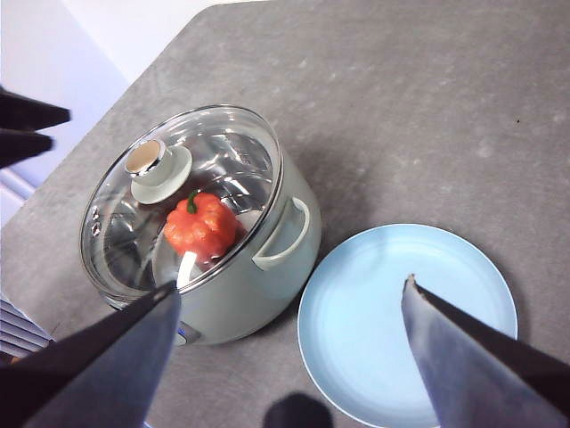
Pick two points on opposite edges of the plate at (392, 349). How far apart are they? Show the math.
Physical size ≈ 19.9 cm
Opposite edges: (327, 400), (469, 242)
Size in the image = √((469 - 327)² + (400 - 242)²) = 212 px
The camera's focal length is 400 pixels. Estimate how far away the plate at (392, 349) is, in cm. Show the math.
Depth = focal length · physical size / size in the image = 400 · 19.9 / 212 = 37.5 cm
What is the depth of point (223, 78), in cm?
78.2
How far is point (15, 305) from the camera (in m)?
0.63
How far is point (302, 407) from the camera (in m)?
0.39
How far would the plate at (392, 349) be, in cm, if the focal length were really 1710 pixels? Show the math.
Depth = focal length · physical size / size in the image = 1710 · 19.9 / 212 = 160.5 cm
